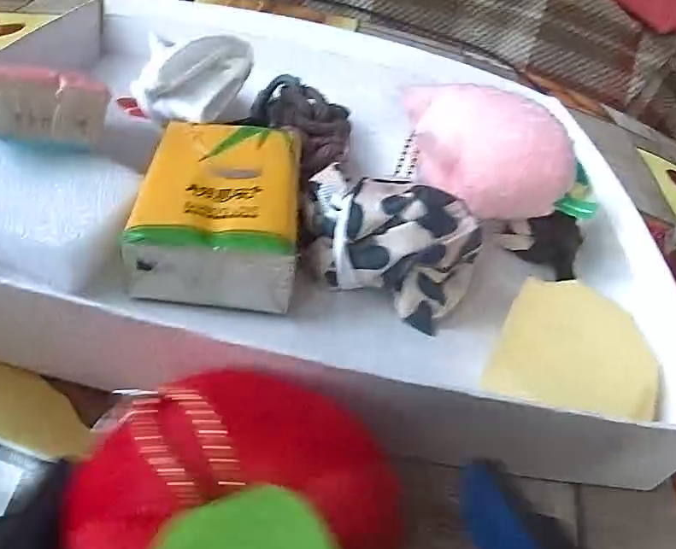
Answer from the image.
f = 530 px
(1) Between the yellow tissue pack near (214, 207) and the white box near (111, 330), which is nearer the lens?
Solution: The white box
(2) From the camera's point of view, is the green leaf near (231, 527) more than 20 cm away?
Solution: No
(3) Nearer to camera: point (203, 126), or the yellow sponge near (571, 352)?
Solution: The yellow sponge near (571, 352)
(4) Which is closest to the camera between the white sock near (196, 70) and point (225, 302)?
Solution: Point (225, 302)
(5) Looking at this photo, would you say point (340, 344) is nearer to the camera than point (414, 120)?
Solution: Yes
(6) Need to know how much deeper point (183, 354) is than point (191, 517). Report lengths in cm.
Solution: Approx. 3.9 cm
